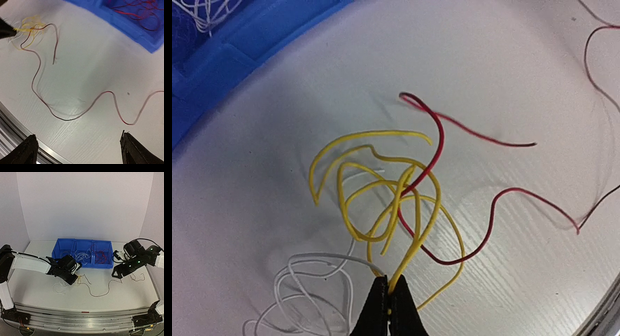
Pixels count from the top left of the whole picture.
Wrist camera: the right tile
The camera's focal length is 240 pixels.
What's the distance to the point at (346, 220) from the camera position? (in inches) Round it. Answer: Approximately 5 inches.
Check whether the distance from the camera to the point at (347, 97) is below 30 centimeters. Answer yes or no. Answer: Yes
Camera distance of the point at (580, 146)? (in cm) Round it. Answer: It's about 15 centimeters away.
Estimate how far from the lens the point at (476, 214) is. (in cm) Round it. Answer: Close to 14 centimeters.
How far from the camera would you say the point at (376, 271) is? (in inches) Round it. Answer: Somewhere near 5 inches.
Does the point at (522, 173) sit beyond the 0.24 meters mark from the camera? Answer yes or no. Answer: No
